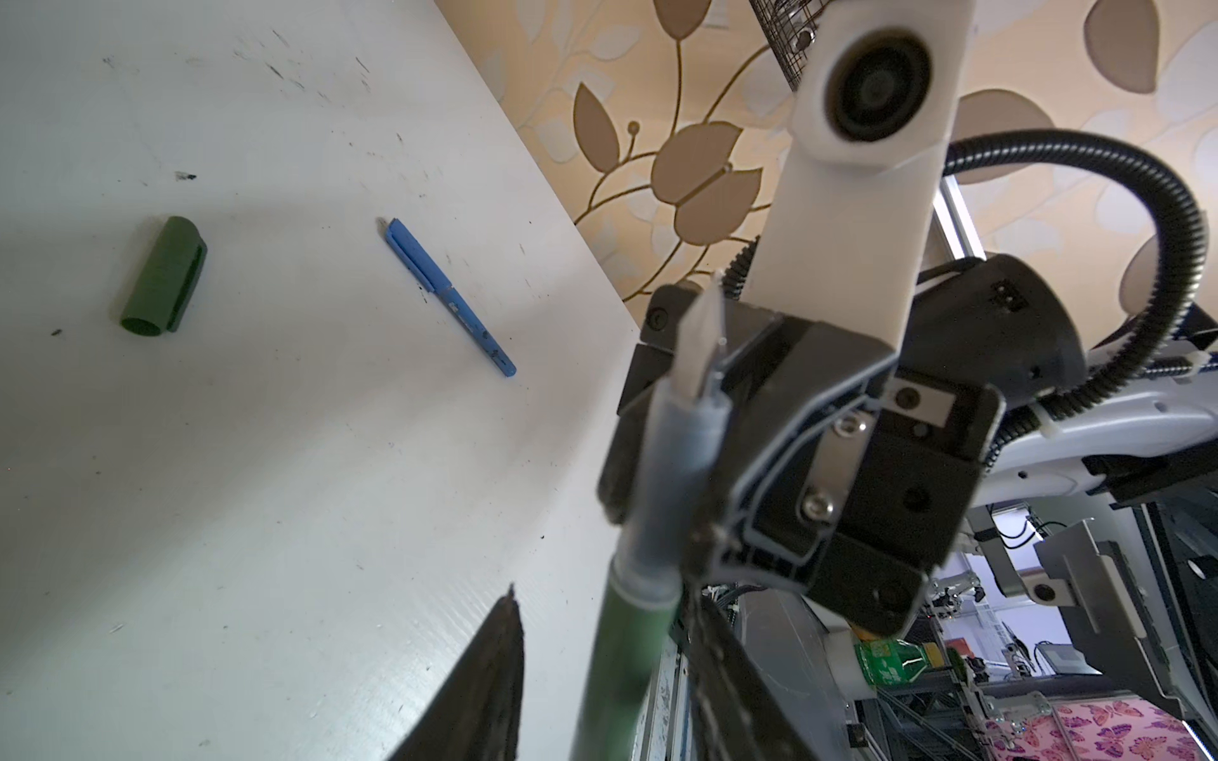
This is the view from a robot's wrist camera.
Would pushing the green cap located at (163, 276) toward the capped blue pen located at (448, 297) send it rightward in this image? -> Yes
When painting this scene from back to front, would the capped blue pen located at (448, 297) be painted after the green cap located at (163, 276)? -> No
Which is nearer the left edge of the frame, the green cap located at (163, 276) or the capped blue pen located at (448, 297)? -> The green cap
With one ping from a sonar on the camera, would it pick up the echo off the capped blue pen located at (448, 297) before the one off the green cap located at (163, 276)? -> No
